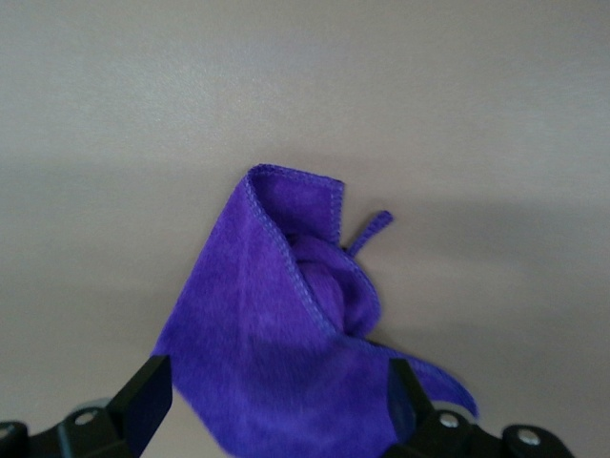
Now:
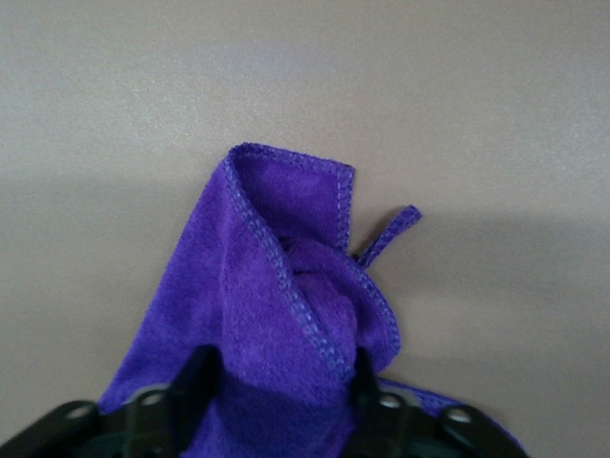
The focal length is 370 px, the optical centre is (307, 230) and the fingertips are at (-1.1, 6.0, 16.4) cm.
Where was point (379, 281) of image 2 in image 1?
[363, 266]
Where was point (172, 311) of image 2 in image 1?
[201, 288]
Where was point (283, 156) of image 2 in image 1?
[290, 173]
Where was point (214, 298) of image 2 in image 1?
[235, 279]
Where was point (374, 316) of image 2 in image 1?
[360, 291]
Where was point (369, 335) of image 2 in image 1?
[358, 305]
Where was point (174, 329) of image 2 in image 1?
[201, 301]
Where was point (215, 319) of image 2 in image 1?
[234, 294]
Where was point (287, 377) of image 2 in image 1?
[292, 335]
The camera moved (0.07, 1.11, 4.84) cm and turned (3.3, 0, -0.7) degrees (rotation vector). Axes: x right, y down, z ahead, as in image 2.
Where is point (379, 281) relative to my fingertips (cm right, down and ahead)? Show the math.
In image 1: (363, 266)
Lens distortion: small
Corrected for the turn = (363, 266) rotated by (-3.3, 0, 0.7) degrees = (363, 288)
Shift in x = 363 - 379 = -16 px
Pixels from centre = 363 - 307 = 56 px
Depth = (focal length * move right - pixels from centre * move ahead) / shift = (370 * 0.07 - 56 * 4.84) / (-16) = (25.9 - 271.04) / (-16) = -245.14 / (-16) = 15.3 cm
Right of the camera = (x - centre x) * depth / focal length = (379 - 307) * 15.3 / 370 = 3.0 cm
Down from the camera = (y - centre y) * depth / focal length = (281 - 230) * 15.3 / 370 = 2.1 cm
Offset = (right, down, depth) - fingertips = (3.0, 2.1, 15.3) - (-1.1, 6.0, 16.4) = (4.1, -3.9, -1.1) cm
Between the fingers? no
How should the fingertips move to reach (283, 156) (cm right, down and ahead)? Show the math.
In image 1: (290, 173)
Lens distortion: small
Corrected for the turn = (290, 173) rotated by (-3.3, 0, 0.7) degrees = (291, 194)
Shift in y = 194 - 156 = 38 px
Pixels from centre = 194 - 230 = -36 px
Depth = (focal length * move down - pixels from centre * move ahead) / shift = (370 * 1.11 - (-36) * 4.84) / 38 = (410.7 - (-174.24)) / 38 = 584.94 / 38 = 15.4 cm
Right of the camera = (x - centre x) * depth / focal length = (283 - 307) * 15.4 / 370 = -1.0 cm
Down from the camera = (y - centre y) * depth / focal length = (156 - 230) * 15.4 / 370 = -3.1 cm
Offset = (right, down, depth) - fingertips = (-1.0, -3.1, 15.4) - (-1.1, 6.0, 16.4) = (0.1, -9.1, -1.0) cm
Between the fingers? no
